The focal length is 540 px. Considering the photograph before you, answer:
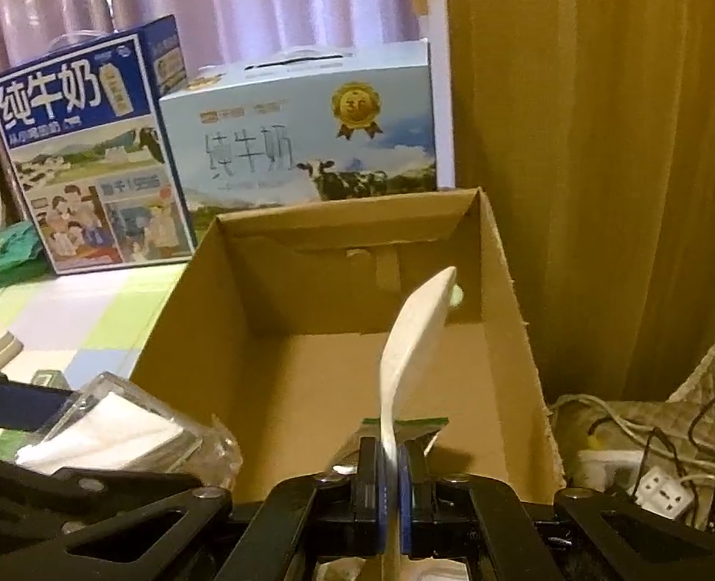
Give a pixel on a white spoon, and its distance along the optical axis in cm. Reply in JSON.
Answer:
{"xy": [415, 342], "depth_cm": 15.3}

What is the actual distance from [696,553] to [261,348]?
0.444 metres

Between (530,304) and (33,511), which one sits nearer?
(33,511)

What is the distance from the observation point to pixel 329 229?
1.410 ft

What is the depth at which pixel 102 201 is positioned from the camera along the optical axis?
0.591m

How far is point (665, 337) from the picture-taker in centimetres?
82.1

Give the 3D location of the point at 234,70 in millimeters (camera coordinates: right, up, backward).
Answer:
(-133, 236, -553)

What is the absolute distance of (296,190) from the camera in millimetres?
563

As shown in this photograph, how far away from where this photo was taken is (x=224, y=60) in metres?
1.426

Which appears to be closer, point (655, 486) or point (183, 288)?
point (183, 288)

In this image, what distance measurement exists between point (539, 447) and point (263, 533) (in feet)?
0.634

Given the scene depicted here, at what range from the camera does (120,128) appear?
21.10 inches

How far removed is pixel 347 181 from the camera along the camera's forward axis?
1.807ft

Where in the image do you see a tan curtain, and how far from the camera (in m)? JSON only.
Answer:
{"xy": [610, 68], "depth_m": 0.587}

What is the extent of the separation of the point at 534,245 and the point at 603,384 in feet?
1.061

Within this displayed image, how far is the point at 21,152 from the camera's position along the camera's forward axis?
0.553 meters

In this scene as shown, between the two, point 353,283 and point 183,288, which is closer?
point 183,288

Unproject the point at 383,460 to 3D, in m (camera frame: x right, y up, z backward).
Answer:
(0.005, -0.036, -0.113)

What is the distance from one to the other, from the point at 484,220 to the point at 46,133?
48.5 cm
